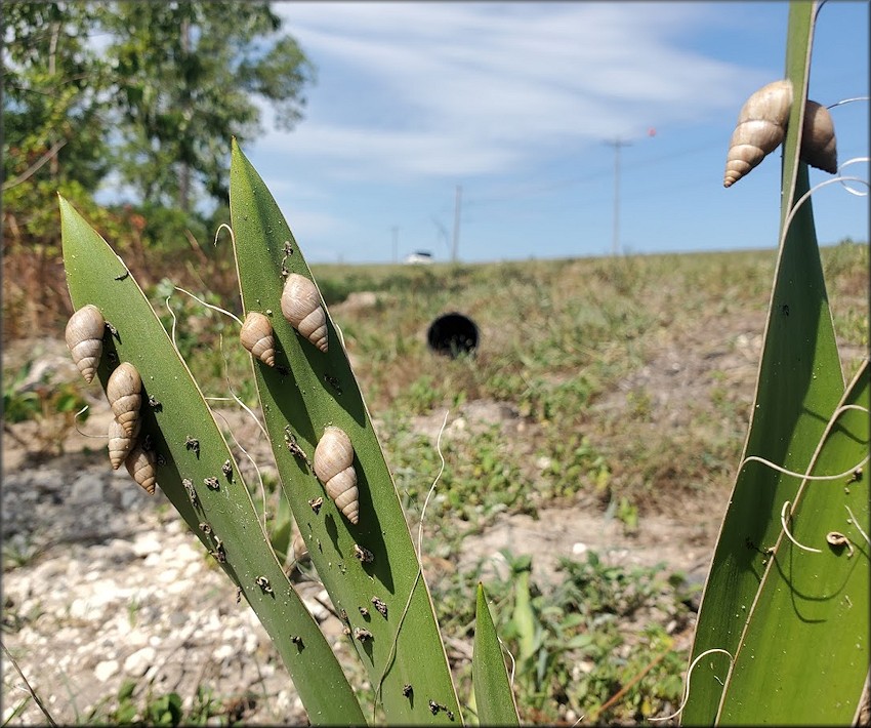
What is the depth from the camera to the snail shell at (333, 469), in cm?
16.4
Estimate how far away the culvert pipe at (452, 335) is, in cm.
368.7
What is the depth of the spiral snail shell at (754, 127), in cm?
14.7
